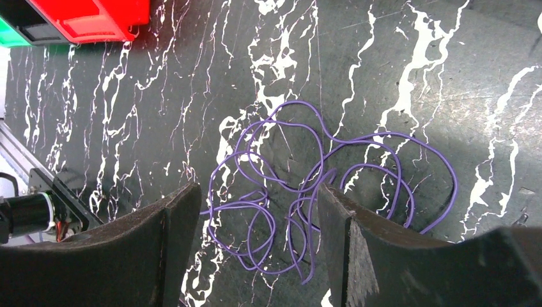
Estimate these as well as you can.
(1) how far away is point (292, 184) from point (234, 27)
[cm]
Solution: 15.1
(2) I want to know how far point (245, 263) is from the camera. [cm]
Solution: 25.8
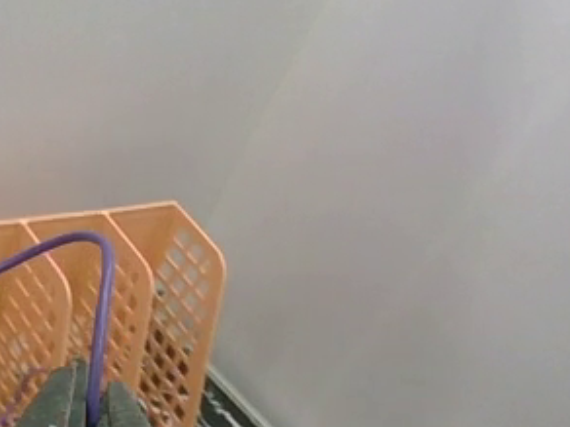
(3) how far away is point (159, 420) from point (229, 330)
[cm]
Solution: 26.0
(4) I want to know how far point (529, 392) is from the camera. [cm]
Solution: 85.2
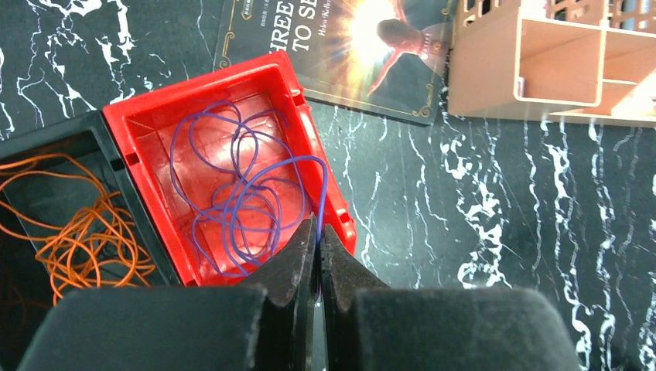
(5) how far away is point (508, 48) from point (25, 260)
[cm]
Solution: 40.8
(6) I want to know how far point (484, 39) is from the camera. [cm]
Solution: 28.6
